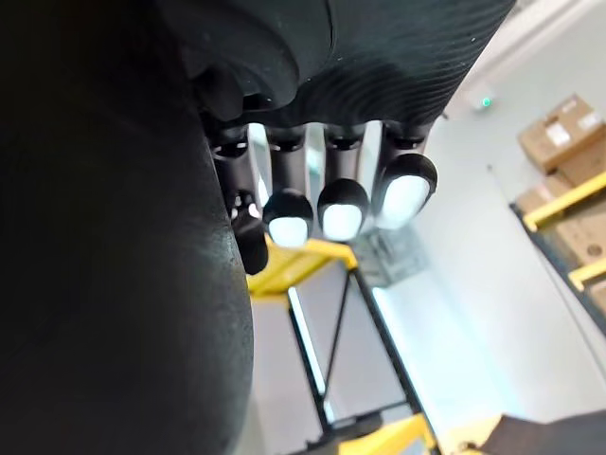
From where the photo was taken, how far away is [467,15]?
63 mm

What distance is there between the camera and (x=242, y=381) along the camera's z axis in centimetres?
6.8

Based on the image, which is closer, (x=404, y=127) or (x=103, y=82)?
(x=103, y=82)

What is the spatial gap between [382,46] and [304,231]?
0.075m

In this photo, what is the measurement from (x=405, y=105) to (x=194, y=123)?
0.061 meters

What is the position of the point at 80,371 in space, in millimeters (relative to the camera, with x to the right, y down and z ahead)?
(-28, 17, 37)

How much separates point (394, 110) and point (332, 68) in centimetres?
2.5

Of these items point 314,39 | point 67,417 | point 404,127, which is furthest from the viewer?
point 404,127

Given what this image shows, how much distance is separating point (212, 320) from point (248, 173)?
0.069 meters

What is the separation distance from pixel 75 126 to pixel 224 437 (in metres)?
0.064

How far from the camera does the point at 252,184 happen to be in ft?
0.374

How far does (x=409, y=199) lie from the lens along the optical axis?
0.382 feet

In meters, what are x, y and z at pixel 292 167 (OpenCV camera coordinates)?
(-0.002, -0.030, 0.117)

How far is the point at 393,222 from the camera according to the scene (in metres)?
0.126

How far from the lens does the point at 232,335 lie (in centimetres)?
5.9

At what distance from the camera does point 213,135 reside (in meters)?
0.093

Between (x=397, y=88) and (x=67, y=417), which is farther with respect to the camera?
(x=397, y=88)

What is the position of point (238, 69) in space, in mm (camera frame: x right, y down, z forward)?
(-12, -34, 58)

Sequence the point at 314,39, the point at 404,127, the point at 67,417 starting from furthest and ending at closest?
the point at 404,127 → the point at 314,39 → the point at 67,417

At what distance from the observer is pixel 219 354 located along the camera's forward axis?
0.189ft

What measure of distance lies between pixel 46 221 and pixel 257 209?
0.084 metres

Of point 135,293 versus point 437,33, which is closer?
point 135,293

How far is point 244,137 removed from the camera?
0.099 metres
